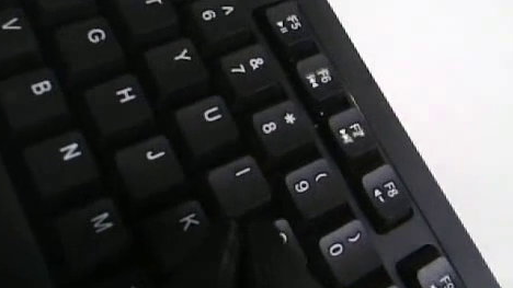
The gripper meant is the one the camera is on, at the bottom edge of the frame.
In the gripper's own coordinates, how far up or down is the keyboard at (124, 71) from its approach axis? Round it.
up 4 cm

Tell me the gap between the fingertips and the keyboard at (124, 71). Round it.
7 cm

